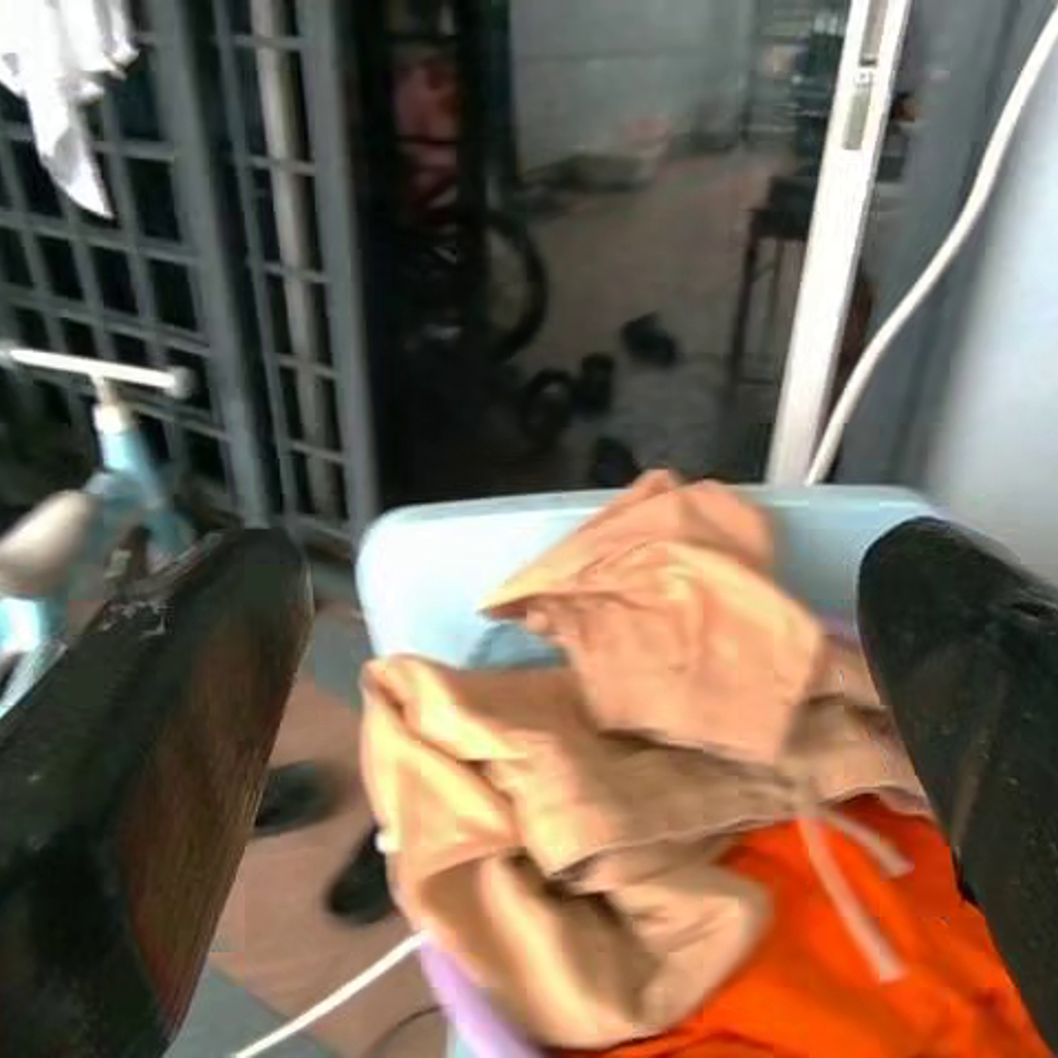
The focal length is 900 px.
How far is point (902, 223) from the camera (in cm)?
82.0
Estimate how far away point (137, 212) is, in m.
1.226
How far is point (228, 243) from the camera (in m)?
1.176
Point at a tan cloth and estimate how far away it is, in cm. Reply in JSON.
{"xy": [558, 805], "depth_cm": 38.9}
